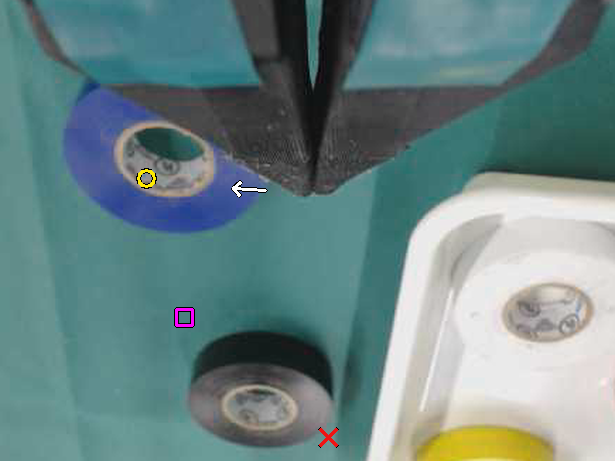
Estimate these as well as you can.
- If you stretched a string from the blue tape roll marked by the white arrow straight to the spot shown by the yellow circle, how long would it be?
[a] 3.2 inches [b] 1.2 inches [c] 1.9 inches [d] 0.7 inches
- [b]
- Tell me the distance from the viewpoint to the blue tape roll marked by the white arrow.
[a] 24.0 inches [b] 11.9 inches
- [b]
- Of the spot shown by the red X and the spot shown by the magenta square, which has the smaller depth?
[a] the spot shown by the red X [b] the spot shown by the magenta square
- [b]
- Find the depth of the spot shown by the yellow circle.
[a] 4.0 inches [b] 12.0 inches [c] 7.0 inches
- [b]
